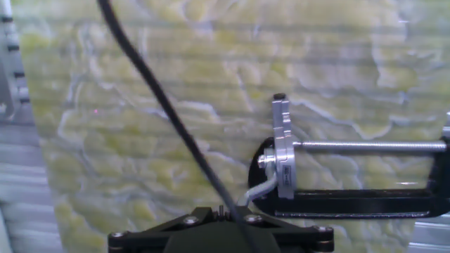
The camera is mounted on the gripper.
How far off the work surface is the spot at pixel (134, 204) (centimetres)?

About 0 centimetres

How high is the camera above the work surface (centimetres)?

About 42 centimetres

